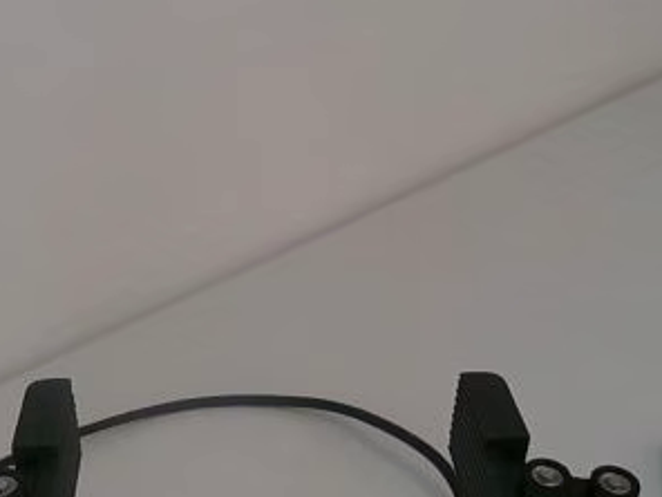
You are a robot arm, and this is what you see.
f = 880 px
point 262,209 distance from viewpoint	0.480 meters
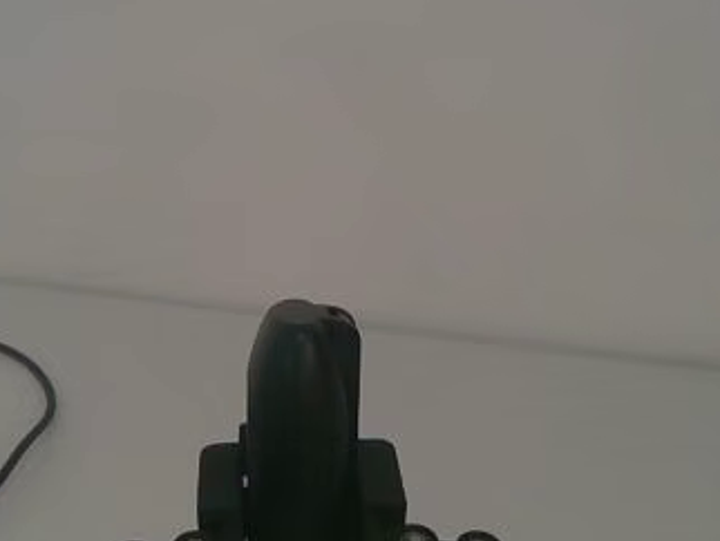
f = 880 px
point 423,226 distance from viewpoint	0.480 meters
